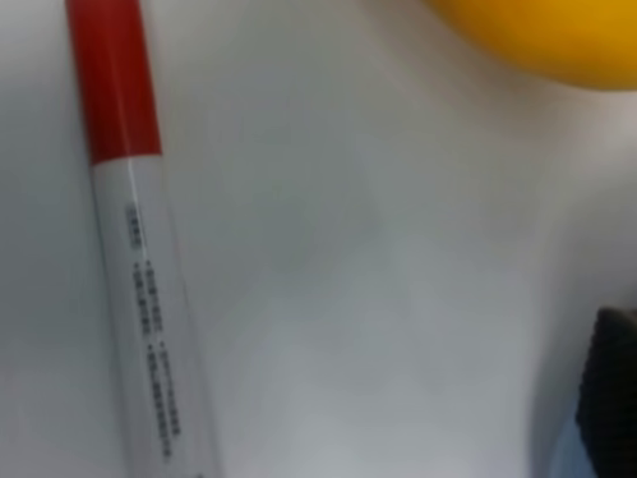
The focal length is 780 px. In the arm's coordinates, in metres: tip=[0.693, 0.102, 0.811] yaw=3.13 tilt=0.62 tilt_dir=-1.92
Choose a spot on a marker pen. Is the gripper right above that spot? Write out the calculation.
Marker pen: pixel (171, 445)
Where the gripper would land: (215, 350)
Offset right in the image ≈ -0.012 m
Offset up in the image ≈ -0.018 m
Image right, in the arm's axes = (cos(yaw), sin(yaw)) = (cos(3.13), sin(3.13)) = (-1.000, 0.012)
Image up, in the arm's axes = (-sin(yaw), cos(yaw)) = (-0.012, -1.000)
Move = offset right × image right + offset up × image up = -0.012 × (-1.000, 0.012) + (-0.018) × (-0.012, -1.000) = (0.012, 0.018) m
Target = tip + move = (0.693, 0.102) + (0.012, 0.018) = (0.705, 0.120) m
Distance to move = √(0.012² + 0.018²) = 0.022 m
Lined up (within 0.02 m)? 0.022 ≥ 0.02, so no
